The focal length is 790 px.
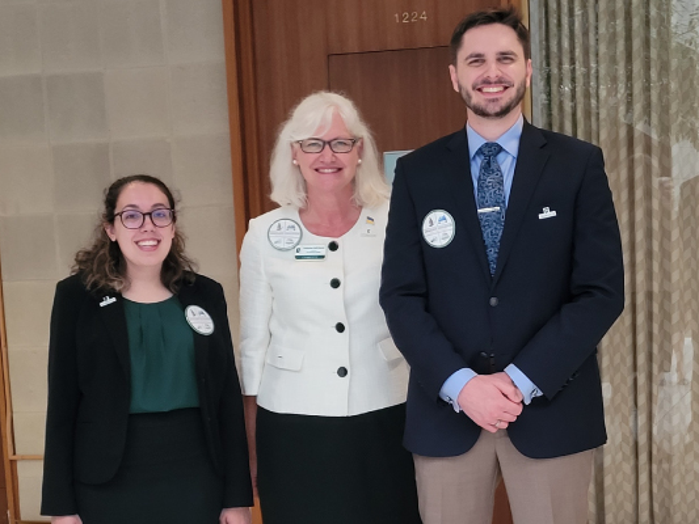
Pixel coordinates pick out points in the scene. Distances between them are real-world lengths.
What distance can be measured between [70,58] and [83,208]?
2.36 feet

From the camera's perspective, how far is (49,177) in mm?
3862

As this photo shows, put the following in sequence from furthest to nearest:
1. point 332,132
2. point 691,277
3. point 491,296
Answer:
1. point 691,277
2. point 332,132
3. point 491,296

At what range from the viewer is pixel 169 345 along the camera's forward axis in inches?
84.2

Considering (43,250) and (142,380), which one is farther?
(43,250)

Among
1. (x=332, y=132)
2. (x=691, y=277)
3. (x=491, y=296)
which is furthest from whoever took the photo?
(x=691, y=277)

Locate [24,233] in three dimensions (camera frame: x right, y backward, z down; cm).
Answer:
(-159, -389, -14)

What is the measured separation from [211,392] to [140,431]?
211 millimetres

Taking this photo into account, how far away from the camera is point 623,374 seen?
3.41 meters

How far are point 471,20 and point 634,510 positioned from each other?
7.98 ft

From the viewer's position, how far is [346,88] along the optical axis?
3.63 m

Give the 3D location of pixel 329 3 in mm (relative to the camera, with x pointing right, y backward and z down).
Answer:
(-89, -3608, -1179)

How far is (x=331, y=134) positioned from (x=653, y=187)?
1.69 m

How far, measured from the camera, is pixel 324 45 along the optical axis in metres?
3.63

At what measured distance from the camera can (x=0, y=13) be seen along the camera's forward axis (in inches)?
151

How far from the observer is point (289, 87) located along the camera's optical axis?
368cm

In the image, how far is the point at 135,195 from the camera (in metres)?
2.18

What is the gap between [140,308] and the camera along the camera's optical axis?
2168mm

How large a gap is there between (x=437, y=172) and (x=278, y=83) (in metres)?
1.88

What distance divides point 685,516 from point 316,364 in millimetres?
2048

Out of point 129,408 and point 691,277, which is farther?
point 691,277

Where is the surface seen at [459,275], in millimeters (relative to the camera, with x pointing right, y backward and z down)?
(266, -1910, 33)

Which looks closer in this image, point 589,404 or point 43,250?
point 589,404
